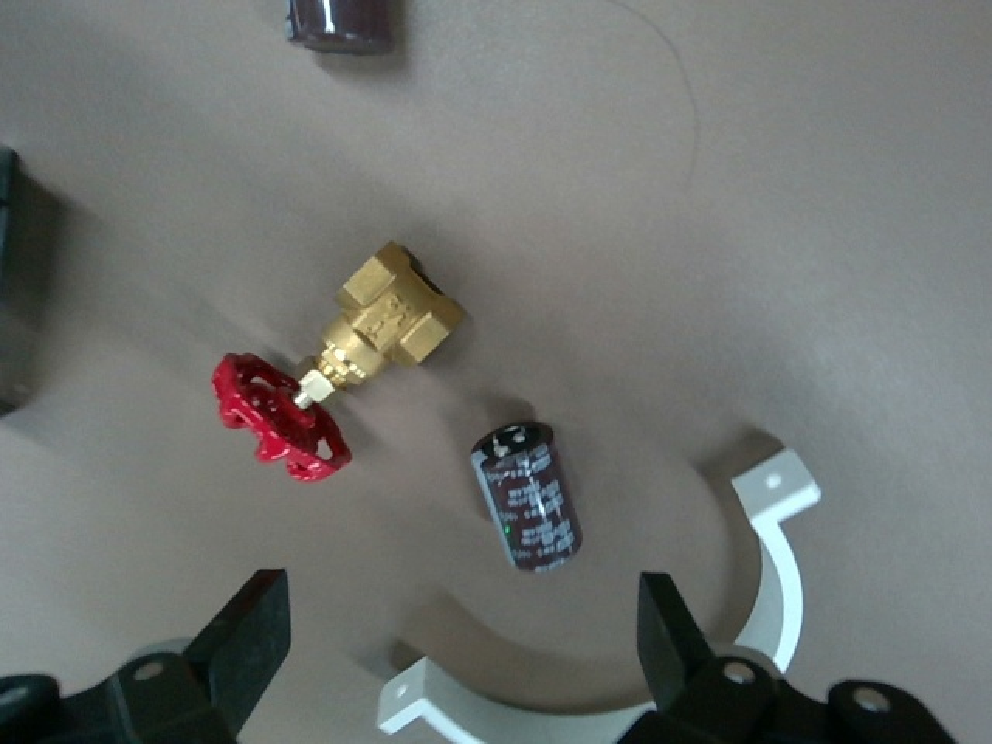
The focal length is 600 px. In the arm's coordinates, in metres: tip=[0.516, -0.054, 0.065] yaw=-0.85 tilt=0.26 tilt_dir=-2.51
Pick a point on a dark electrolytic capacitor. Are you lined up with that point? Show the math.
Dark electrolytic capacitor: pixel (526, 496)
Where the gripper would land: (478, 476)
Offset right in the image ~ 0.019 m
Offset up in the image ~ 0.008 m (as if seen from straight overhead; perspective puts the point's pixel below the landing spot)
Image right, in the arm's axes = (cos(yaw), sin(yaw)) = (cos(-0.85), sin(-0.85)) = (0.660, -0.751)
Image up, in the arm's axes = (-sin(yaw), cos(yaw)) = (0.751, 0.660)
Move = offset right * image right + offset up * image up = 0.019 * (0.660, -0.751) + 0.008 * (0.751, 0.660) = (0.019, -0.009) m
New position = tip + move = (0.516, -0.054) + (0.019, -0.009) = (0.535, -0.063) m
Distance to move = sqrt(0.019**2 + (-0.009)**2) = 0.021 m
Lined up (within 0.02 m)? 0.021 >= 0.02, so no
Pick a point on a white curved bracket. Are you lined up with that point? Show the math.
White curved bracket: pixel (769, 597)
Where the gripper would land: (478, 476)
Offset right in the image ~ 0.114 m
Offset up in the image ~ -0.048 m
Image right, in the arm's axes = (cos(yaw), sin(yaw)) = (cos(-0.85), sin(-0.85)) = (0.660, -0.751)
Image up, in the arm's axes = (-sin(yaw), cos(yaw)) = (0.751, 0.660)
Move = offset right * image right + offset up * image up = 0.114 * (0.660, -0.751) + (-0.048) * (0.751, 0.660) = (0.039, -0.117) m
New position = tip + move = (0.516, -0.054) + (0.039, -0.117) = (0.555, -0.171) m
Distance to move = sqrt(0.039**2 + (-0.117)**2) = 0.123 m
Lined up (within 0.02 m)? 0.123 >= 0.02, so no
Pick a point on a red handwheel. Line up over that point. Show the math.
Red handwheel: pixel (276, 413)
Where the gripper would land: (478, 476)
Offset right in the image ~ -0.059 m
Offset up in the image ~ 0.042 m
Image right, in the arm's axes = (cos(yaw), sin(yaw)) = (cos(-0.85), sin(-0.85)) = (0.660, -0.751)
Image up, in the arm's axes = (-sin(yaw), cos(yaw)) = (0.751, 0.660)
Move = offset right * image right + offset up * image up = -0.059 * (0.660, -0.751) + 0.042 * (0.751, 0.660) = (-0.007, 0.072) m
New position = tip + move = (0.516, -0.054) + (-0.007, 0.072) = (0.509, 0.018) m
Distance to move = sqrt((-0.007)**2 + 0.072**2) = 0.072 m
Lined up before the move (within 0.02 m)? 0.072 >= 0.02, so no
